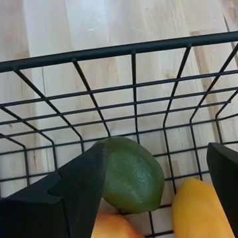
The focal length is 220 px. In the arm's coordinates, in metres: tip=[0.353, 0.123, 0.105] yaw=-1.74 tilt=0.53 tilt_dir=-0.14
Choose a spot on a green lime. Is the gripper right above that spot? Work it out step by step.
Green lime: at (130, 175)
Spot straight below the gripper: (154, 153)
Gap right in the image ≈ -0.020 m
Gap up in the image ≈ -0.017 m
Image right, in the arm's axes = (cos(yaw), sin(yaw)) = (cos(-1.74), sin(-1.74)) = (-0.168, -0.986)
Image up, in the arm's axes = (-sin(yaw), cos(yaw)) = (0.986, -0.168)
Move = gap right · image right + gap up · image up = -0.020 · (-0.168, -0.986) + (-0.017) · (0.986, -0.168) = (-0.013, 0.023) m
Goal = tip + move = (0.353, 0.123) + (-0.013, 0.023) = (0.340, 0.146) m
Length of the move = √((-0.013)² + 0.023²) = 0.026 m
Lined up (within 0.02 m)? 0.026 ≥ 0.02, so no
